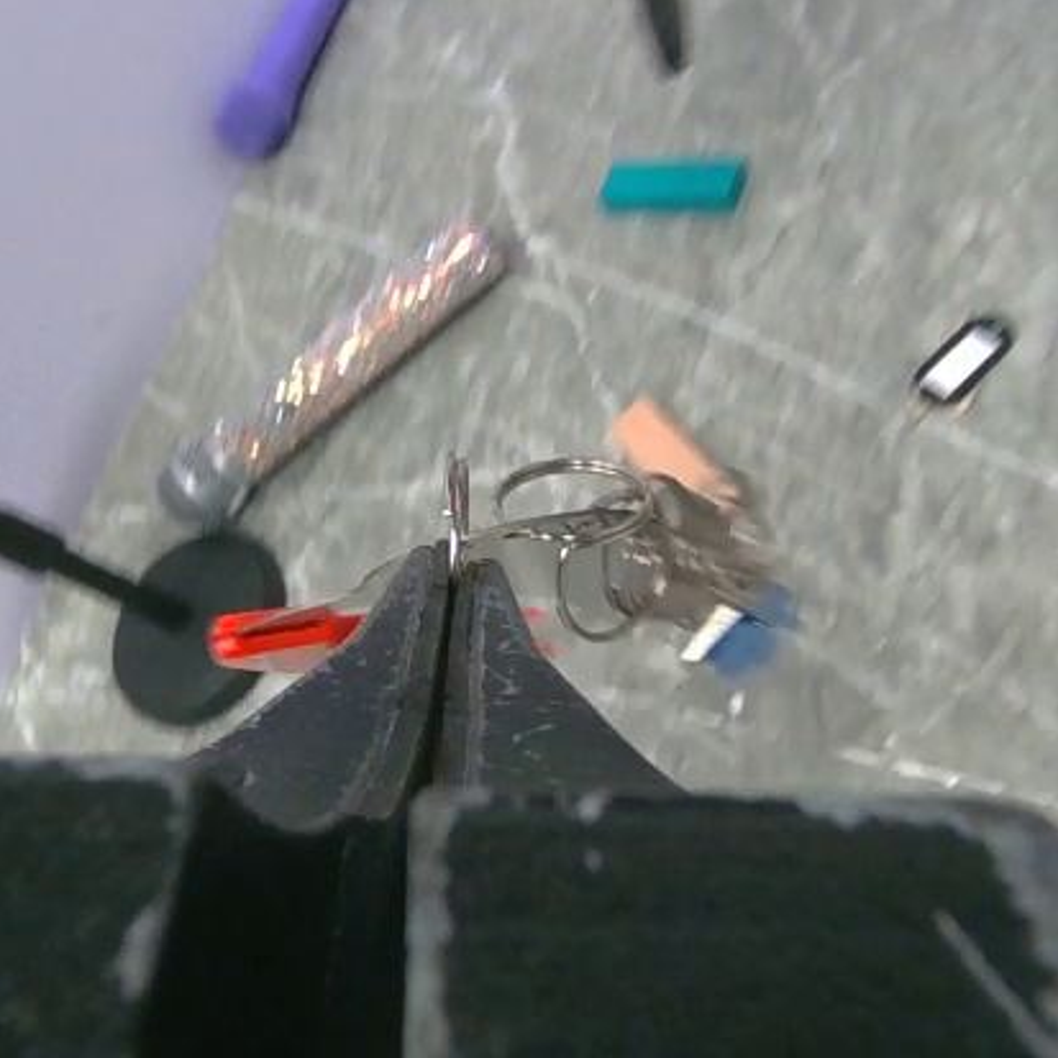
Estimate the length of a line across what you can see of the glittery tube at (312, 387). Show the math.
Real span ≈ 23.0 cm
Edges: (172, 513), (487, 231)
Span in pixels = √((487 − 172)² + (513 − 231)²) = 423 px
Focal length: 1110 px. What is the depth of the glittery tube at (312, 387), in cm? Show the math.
Distance = focal length × real span / span in pixels = 1110 × 23.0 / 423 = 60.4 cm
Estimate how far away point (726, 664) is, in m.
0.45
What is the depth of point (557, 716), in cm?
9.1
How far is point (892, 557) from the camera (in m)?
0.44
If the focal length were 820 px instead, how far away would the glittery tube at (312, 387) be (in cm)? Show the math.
Distance = focal length × real span / span in pixels = 820 × 23.0 / 423 = 44.6 cm
